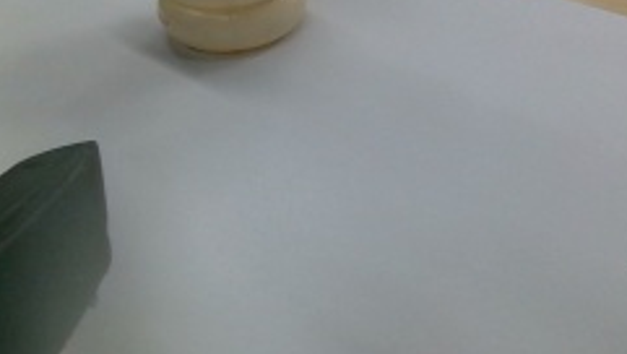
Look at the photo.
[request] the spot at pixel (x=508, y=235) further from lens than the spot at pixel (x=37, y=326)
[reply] yes
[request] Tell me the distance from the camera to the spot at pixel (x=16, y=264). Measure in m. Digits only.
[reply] 0.07
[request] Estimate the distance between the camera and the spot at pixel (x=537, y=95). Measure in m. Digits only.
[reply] 0.31
